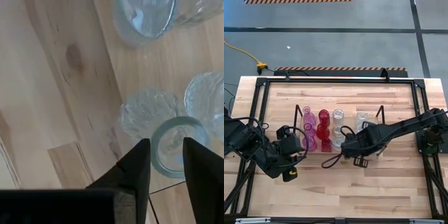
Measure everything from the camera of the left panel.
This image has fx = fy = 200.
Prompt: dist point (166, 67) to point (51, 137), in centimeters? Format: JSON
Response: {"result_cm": 16.6}

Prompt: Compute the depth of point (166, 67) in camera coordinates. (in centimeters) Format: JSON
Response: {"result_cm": 21.4}

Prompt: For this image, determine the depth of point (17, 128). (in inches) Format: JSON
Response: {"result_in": 10.5}

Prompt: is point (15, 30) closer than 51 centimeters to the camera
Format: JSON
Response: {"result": true}

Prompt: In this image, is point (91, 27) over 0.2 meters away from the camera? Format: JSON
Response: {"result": true}

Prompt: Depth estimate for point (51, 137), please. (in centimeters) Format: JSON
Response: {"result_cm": 27.0}

